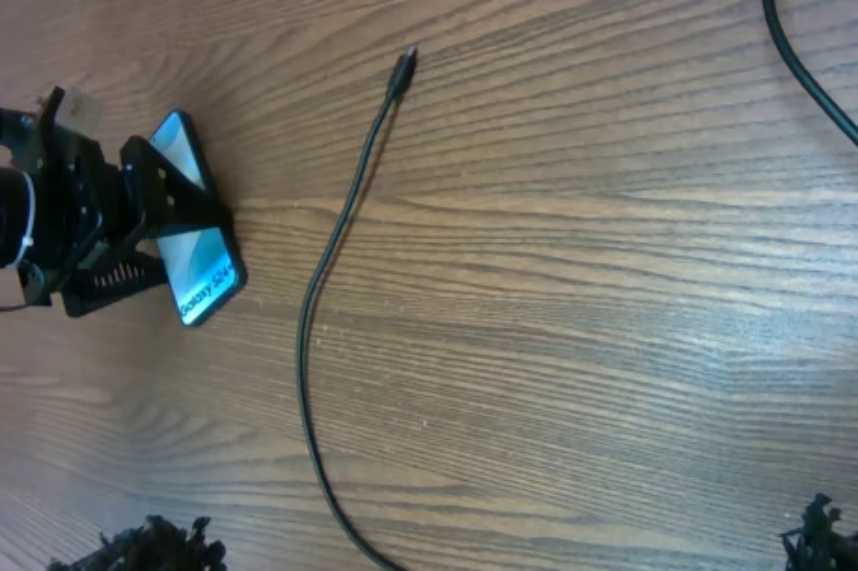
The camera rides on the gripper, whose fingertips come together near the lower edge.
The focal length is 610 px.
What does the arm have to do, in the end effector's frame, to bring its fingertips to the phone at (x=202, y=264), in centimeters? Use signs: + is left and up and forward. 21.9, -6.6, 34.9
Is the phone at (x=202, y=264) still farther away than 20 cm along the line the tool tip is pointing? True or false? true
